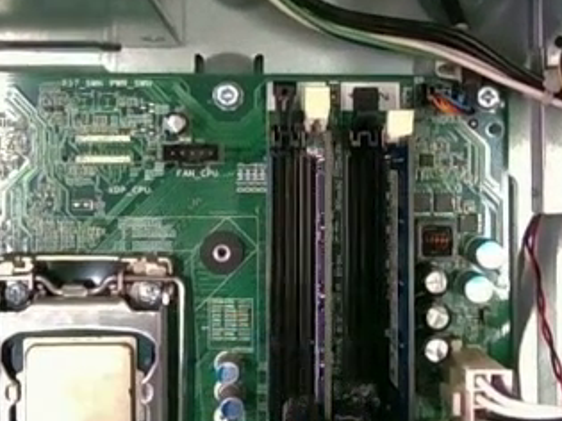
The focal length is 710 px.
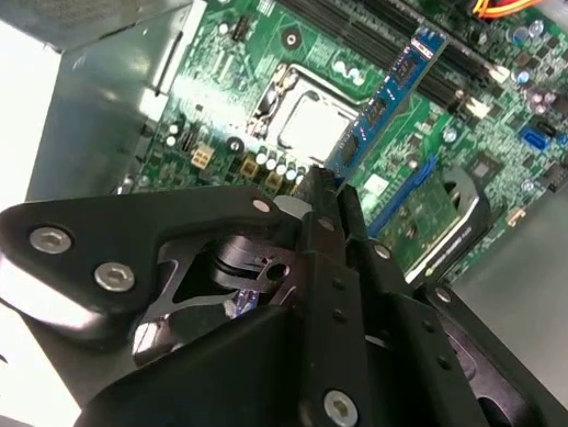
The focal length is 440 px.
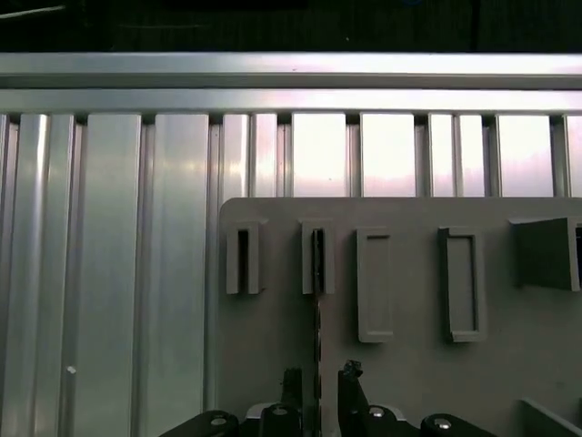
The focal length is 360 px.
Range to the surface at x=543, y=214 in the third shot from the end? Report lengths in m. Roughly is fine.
0.21
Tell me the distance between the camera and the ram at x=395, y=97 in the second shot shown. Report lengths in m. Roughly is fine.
0.15
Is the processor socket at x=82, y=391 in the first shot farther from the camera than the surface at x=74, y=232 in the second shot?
Yes
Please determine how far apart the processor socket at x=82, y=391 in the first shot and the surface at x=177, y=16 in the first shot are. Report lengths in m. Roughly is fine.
0.10
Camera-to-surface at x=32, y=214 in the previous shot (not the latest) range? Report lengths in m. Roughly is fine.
0.08
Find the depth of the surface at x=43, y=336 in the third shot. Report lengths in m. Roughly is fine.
0.20
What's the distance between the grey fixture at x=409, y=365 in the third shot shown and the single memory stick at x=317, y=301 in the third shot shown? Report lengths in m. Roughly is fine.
0.06
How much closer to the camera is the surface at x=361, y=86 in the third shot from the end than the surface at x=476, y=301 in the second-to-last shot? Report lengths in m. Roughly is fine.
0.12
